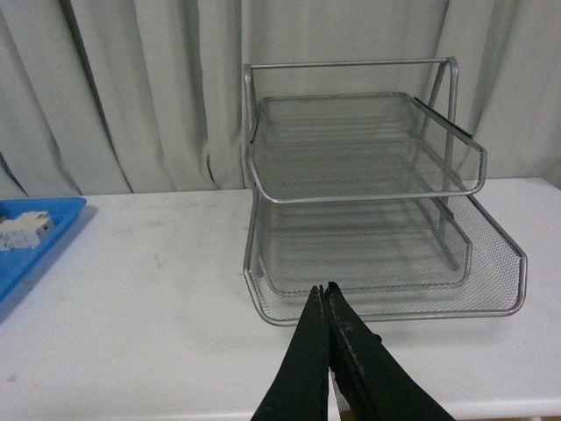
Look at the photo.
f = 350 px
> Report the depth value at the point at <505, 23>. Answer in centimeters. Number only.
55.7
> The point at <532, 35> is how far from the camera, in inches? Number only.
21.9
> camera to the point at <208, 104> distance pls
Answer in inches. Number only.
24.0
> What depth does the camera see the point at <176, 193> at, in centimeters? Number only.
73.9
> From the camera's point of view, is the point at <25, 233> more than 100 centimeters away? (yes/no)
No.
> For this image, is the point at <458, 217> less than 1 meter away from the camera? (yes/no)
Yes.
